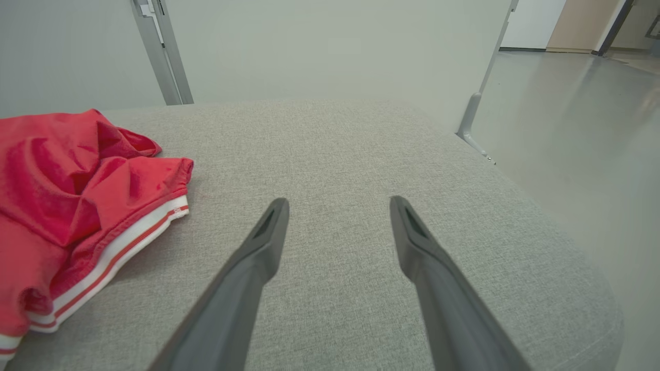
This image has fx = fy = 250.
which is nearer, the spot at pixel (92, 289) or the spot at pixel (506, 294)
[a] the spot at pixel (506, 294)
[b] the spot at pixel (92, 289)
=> [b]
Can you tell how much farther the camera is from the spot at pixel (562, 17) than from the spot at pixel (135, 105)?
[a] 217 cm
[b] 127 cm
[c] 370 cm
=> [a]
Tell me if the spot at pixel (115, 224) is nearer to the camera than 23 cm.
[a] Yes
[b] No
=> [a]
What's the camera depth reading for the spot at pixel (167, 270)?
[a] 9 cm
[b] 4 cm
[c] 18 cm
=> [c]
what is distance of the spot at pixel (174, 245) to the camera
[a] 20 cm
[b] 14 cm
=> [a]
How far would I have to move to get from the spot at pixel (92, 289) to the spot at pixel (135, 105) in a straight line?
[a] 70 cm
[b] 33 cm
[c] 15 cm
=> [a]
